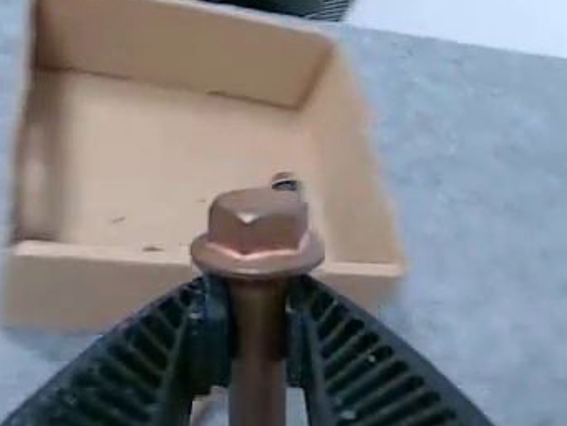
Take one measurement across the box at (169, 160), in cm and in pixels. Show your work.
Real size ~ 21.3 cm
Edge pixels: (13, 147), (377, 179)
Apparent size = sqrt((377 - 13)**2 + (179 - 147)**2) = 365 px
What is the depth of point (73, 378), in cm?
10.1
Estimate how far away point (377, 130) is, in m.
0.567
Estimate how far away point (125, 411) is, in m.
0.097
